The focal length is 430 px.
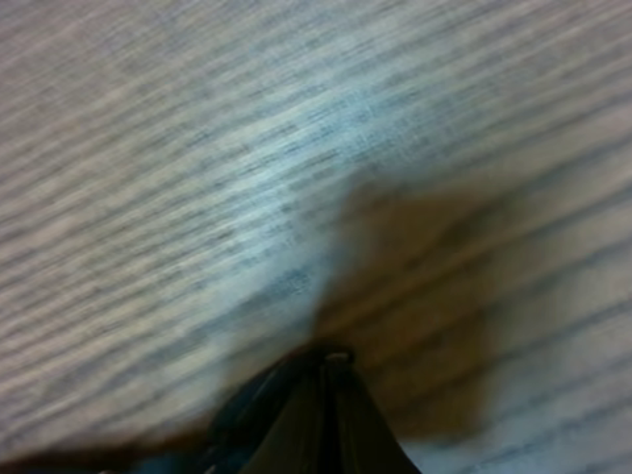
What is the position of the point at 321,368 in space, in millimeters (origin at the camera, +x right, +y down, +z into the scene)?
(1, 28, 93)

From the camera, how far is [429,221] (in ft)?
0.30

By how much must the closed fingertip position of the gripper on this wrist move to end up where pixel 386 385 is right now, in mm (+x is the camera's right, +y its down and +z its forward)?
(13, -1, 1)

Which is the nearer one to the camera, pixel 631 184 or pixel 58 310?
pixel 631 184

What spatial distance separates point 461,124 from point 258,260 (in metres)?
0.05

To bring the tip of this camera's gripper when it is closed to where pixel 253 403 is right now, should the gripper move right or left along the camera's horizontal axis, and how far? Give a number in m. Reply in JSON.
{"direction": "left", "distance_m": 0.017}

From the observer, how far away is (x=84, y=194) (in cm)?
10.5

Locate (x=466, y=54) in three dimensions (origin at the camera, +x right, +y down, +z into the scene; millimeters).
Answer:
(32, -39, 89)

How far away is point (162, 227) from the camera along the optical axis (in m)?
0.10

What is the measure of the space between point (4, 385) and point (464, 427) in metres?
0.11

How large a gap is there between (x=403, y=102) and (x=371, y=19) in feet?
0.06

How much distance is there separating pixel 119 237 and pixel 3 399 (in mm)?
54

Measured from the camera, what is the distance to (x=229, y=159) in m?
0.10

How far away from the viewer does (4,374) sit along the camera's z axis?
11.1cm

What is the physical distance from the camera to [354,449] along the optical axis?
59 millimetres

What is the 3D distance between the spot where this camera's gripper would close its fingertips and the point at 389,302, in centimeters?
2.4

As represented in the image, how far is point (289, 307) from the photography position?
9.8 cm

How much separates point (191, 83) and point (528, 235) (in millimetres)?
82

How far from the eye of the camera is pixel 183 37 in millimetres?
99

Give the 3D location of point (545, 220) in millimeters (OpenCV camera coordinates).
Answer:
(49, -3, 88)

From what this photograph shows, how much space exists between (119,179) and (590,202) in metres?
0.11

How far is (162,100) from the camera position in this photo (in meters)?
0.10
